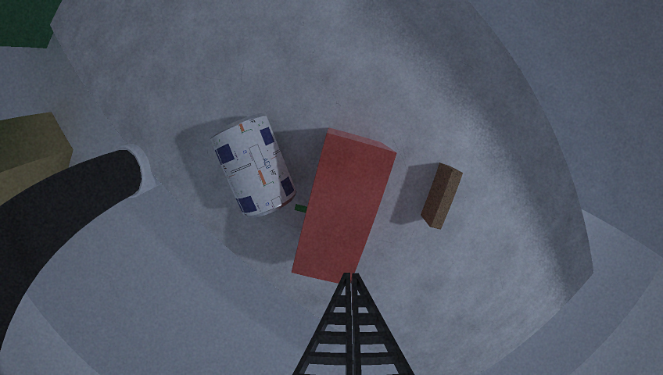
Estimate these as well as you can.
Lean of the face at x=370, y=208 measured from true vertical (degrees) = 90
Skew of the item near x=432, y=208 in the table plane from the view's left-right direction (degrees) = 75
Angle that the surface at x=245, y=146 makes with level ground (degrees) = 21
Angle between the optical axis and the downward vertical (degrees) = 17
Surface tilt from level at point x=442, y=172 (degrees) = 90
